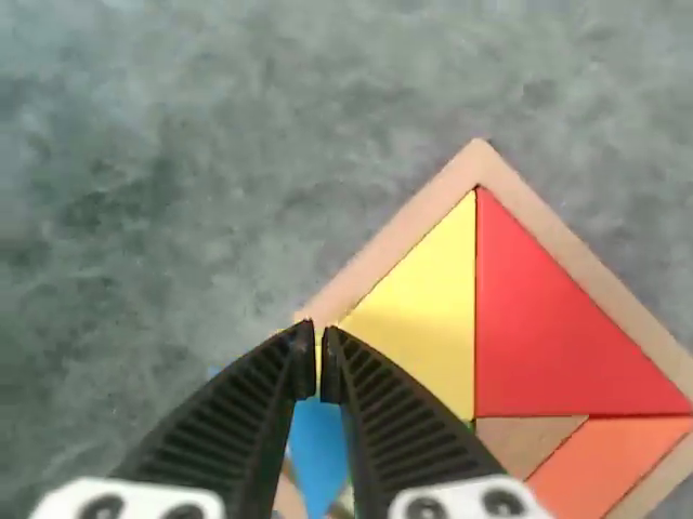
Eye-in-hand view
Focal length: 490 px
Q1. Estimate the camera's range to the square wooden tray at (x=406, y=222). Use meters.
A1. about 0.146 m

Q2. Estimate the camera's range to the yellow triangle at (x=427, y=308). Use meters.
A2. about 0.146 m

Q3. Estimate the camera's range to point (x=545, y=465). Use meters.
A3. about 0.152 m

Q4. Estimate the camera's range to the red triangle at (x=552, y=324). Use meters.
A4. about 0.148 m

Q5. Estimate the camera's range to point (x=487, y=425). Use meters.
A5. about 0.150 m

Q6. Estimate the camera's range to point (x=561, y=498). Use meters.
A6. about 0.153 m

